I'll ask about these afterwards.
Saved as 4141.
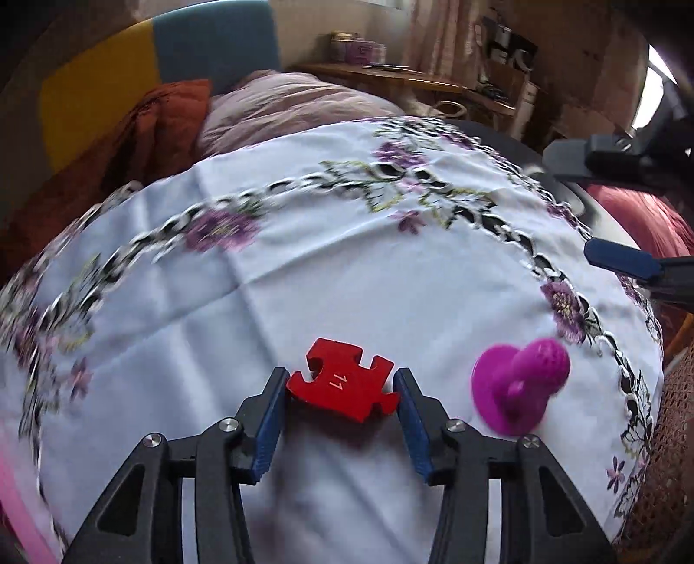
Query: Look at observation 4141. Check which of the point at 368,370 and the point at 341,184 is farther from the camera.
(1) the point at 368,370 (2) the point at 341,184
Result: 2
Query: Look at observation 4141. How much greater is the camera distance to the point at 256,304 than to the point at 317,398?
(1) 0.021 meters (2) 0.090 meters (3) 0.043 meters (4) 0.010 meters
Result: 3
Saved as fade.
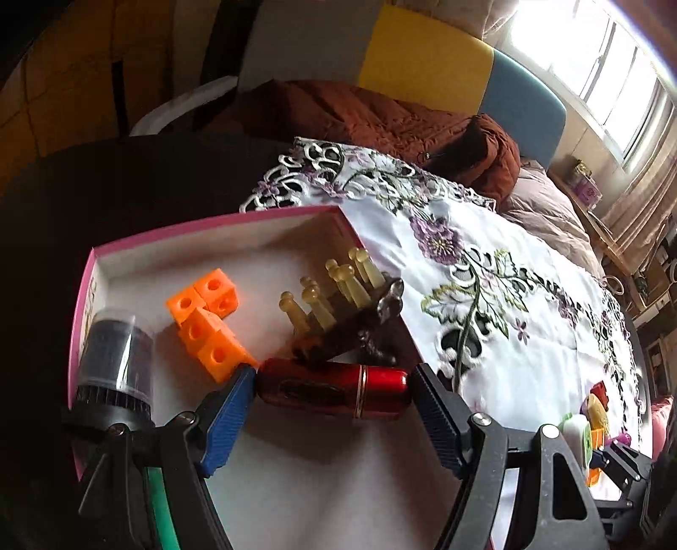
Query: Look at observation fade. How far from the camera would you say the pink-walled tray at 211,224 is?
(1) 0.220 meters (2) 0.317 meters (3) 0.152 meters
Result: 3
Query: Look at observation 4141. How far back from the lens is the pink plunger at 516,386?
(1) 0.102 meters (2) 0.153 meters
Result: 1
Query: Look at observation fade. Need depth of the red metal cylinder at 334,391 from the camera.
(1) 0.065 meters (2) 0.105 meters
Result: 2
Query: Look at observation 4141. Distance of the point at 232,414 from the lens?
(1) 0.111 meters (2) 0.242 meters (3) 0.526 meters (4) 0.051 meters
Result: 1
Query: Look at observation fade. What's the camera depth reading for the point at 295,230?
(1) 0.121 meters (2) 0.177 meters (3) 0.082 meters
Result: 2
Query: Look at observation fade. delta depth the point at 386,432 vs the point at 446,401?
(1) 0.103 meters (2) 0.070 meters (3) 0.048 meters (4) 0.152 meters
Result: 3
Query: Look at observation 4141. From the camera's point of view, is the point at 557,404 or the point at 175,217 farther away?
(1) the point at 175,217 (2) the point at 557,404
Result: 1
